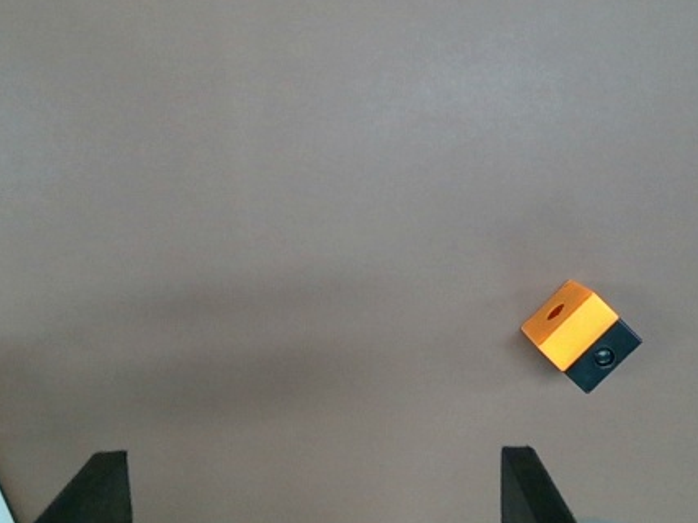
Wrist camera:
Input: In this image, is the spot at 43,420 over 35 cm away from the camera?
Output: Yes.
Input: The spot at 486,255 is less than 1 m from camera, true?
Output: Yes.
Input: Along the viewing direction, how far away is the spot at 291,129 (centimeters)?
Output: Approximately 63.4 cm.
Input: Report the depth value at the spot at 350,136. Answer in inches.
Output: That's 24.9 in.
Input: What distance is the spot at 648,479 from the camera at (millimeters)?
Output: The camera is 675 mm from the spot at 648,479.
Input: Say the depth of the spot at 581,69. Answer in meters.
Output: Close to 0.614 m.
